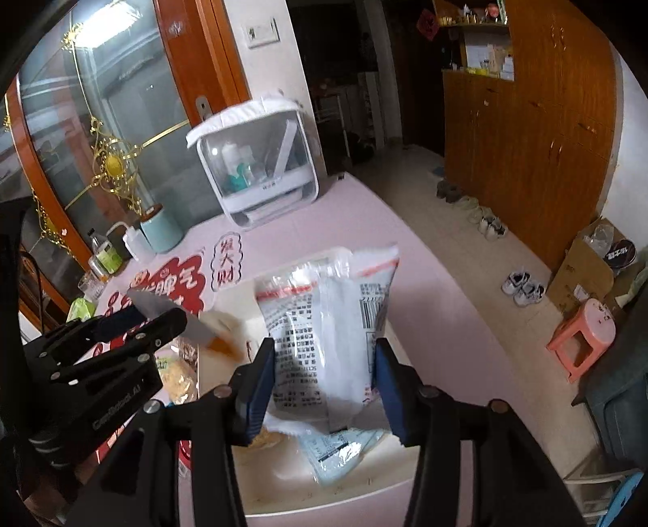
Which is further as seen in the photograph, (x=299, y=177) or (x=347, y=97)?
(x=347, y=97)

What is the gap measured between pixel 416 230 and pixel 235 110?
4.674 ft

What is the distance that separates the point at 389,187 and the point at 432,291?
189.7cm

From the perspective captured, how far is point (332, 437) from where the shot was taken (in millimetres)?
236

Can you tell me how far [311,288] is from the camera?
0.129 metres

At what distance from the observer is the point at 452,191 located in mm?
1714

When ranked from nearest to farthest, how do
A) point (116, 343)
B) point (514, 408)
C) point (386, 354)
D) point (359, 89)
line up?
point (386, 354)
point (514, 408)
point (116, 343)
point (359, 89)

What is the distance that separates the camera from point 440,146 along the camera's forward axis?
232.7cm

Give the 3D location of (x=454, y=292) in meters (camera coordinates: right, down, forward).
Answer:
(0.215, 0.022, 0.372)

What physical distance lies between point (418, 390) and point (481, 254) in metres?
1.595

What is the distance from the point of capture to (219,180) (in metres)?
0.512

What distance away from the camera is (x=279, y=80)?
1.669 ft

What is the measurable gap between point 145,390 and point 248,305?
311 mm

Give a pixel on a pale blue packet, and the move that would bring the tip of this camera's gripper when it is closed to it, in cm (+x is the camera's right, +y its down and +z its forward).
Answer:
(344, 450), offset (2.0, 14.8, 9.2)

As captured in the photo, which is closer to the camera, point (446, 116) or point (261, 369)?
point (261, 369)

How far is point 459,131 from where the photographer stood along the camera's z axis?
4.795 ft

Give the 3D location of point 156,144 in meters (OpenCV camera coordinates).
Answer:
(-0.504, -0.405, 0.533)

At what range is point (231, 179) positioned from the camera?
542 mm
